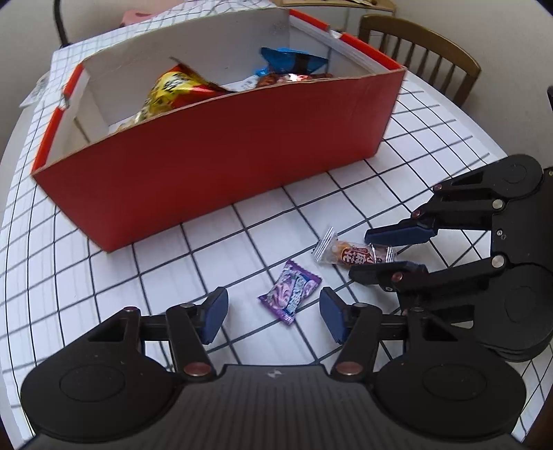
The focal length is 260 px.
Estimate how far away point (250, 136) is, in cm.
15.9
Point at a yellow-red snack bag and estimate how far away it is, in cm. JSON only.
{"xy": [176, 92], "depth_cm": 20.3}
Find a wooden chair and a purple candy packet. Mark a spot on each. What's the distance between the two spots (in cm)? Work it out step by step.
Wooden chair: at (431, 38), depth: about 57.4 cm
Purple candy packet: at (289, 291), depth: about 17.5 cm
Gap across the image: about 87.4 cm
Depth gap = 57.4 - 17.5 = 39.9 cm
Distance = sqrt(gap across the image^2 + depth gap^2) = sqrt(87.4^2 + 39.9^2) = 96.1 cm
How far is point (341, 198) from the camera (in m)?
0.226
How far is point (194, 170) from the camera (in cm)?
16.4
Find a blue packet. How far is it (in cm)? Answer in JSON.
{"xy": [293, 62], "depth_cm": 22.6}
